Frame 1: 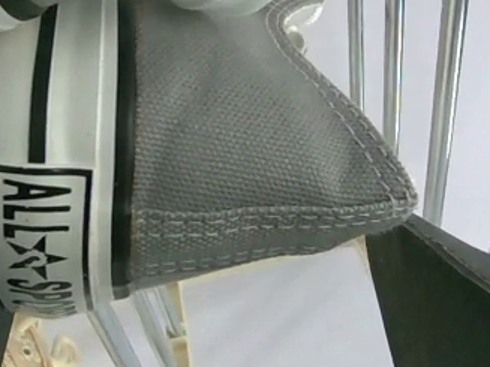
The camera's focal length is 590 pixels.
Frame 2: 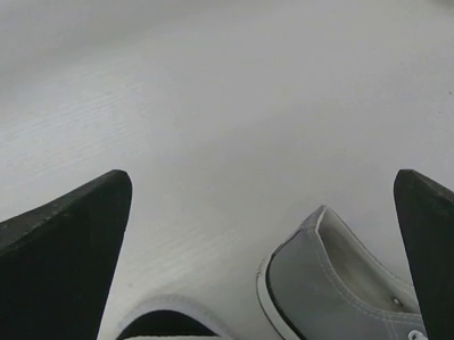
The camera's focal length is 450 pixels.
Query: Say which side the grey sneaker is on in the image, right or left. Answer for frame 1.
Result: left
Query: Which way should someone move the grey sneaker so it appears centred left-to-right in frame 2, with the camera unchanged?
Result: left
